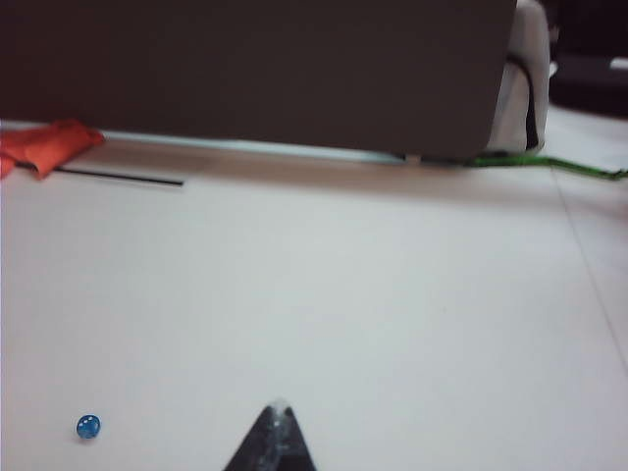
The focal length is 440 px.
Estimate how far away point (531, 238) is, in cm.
52.1
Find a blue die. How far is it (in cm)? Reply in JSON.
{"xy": [88, 427], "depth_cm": 31.8}
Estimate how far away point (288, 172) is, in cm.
67.9
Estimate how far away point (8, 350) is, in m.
0.39
